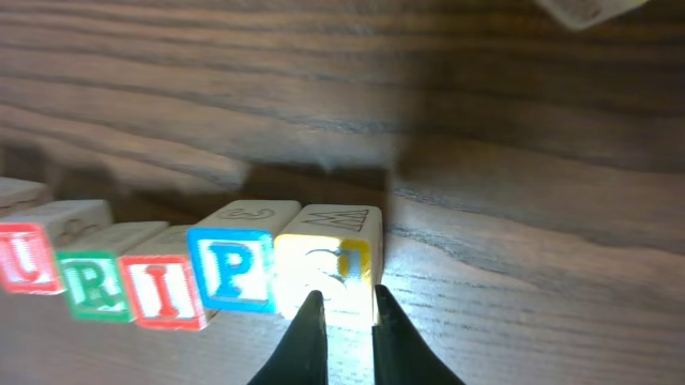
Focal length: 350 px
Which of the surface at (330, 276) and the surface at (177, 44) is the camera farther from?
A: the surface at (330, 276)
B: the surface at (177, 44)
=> B
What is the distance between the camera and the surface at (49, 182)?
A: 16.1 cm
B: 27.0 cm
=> A
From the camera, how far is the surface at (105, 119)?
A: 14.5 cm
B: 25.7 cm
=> A
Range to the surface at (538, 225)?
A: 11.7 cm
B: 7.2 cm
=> A
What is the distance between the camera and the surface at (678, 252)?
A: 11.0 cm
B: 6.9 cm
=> A
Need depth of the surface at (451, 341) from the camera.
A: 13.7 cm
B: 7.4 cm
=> A
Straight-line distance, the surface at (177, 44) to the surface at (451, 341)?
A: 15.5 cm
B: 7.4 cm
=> A
